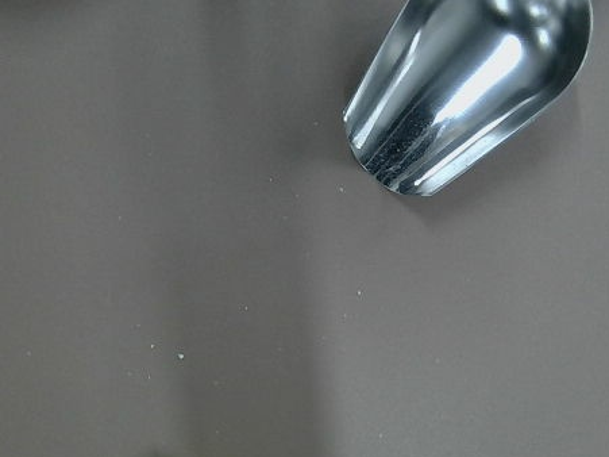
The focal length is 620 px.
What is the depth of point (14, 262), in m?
0.400
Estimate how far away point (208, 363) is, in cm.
38.8
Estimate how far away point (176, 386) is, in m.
0.390
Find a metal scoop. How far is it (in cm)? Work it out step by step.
Location: (486, 43)
Opposite edges: (406, 3), (552, 100)
Size in pixels = sqrt((552 - 406)^2 + (100 - 3)^2) = 175 px
Actual size ≈ 9.5 cm
Depth = focal length * actual size / size in pixels = 620 * 9.5 / 175 = 33.7 cm
